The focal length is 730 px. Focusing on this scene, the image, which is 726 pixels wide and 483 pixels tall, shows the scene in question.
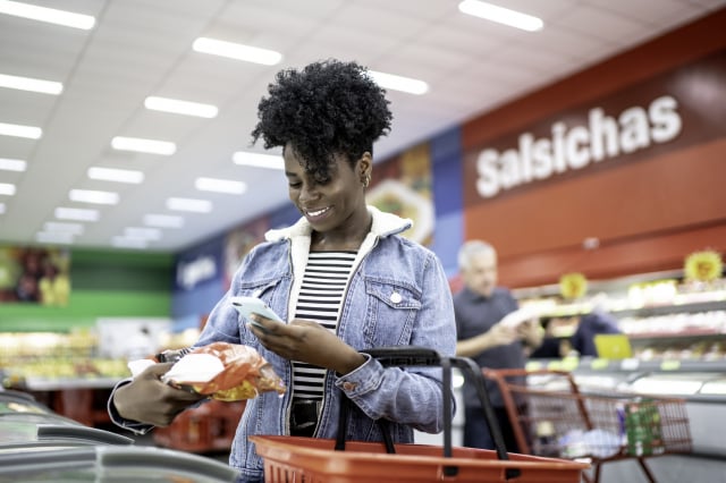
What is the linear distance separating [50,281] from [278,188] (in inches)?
335

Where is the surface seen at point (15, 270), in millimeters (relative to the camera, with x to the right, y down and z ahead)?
(-8484, 706, 17875)

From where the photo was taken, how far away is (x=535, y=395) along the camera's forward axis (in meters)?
3.50

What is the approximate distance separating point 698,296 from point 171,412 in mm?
6504

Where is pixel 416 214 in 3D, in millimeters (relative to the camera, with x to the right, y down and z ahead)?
(755, -373, 10258)

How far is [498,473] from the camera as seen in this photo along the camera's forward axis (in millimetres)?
1081

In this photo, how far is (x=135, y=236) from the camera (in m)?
17.5

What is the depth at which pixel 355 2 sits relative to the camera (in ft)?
20.8

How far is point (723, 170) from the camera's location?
6363 millimetres

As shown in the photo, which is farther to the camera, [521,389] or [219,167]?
[219,167]

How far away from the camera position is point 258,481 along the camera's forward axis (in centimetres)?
148

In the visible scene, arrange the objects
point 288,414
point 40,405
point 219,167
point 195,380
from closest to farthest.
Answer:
point 195,380 → point 288,414 → point 40,405 → point 219,167

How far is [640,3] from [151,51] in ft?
15.1

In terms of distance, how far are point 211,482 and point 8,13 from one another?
6.47 m

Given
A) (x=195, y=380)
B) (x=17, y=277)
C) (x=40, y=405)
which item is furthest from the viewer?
(x=17, y=277)

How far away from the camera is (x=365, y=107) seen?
1526 millimetres

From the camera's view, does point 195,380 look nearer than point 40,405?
Yes

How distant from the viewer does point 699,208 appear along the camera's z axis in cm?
654

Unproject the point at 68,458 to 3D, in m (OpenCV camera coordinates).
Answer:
(-0.45, 0.33, 1.12)

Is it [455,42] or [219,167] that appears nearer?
[455,42]

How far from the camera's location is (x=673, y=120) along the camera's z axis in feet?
22.5

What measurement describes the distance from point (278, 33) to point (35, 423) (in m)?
5.35

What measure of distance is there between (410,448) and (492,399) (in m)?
2.69
